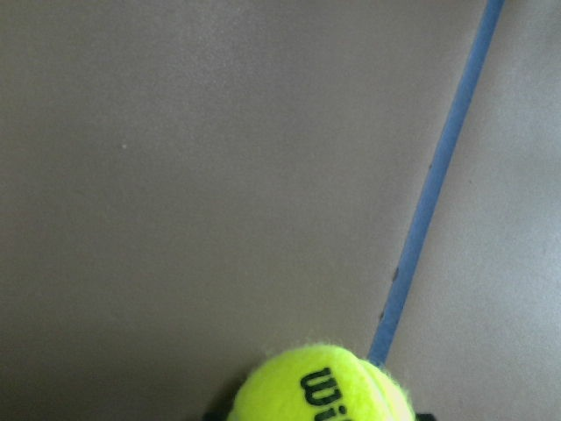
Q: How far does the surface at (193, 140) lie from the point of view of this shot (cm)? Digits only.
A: 15.8
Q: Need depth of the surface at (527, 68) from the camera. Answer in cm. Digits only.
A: 22.5
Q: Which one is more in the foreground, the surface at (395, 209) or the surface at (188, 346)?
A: surface at (188, 346)
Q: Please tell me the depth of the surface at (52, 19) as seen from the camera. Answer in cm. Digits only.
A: 14.1
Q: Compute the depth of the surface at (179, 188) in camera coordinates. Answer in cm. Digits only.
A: 15.6
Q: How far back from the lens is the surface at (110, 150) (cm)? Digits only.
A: 14.8
